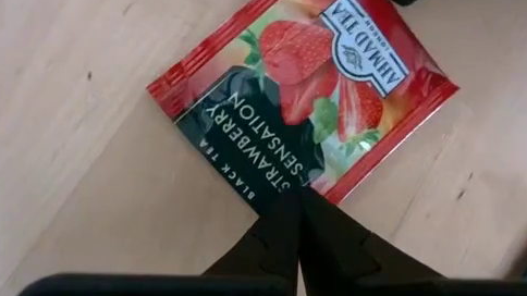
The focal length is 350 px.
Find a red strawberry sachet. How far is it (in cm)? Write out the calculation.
Pixel: (301, 93)
Endpoints: (216, 167), (397, 14)
Size in the image = √((397 - 216)² + (167 - 14)²) = 237 px
Real size ≈ 7.2 cm
Distance = focal length × real size / size in the image = 350 × 7.2 / 237 = 10.6 cm
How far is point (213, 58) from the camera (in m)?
0.099
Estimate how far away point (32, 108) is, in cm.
9.0
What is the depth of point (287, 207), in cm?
8.9
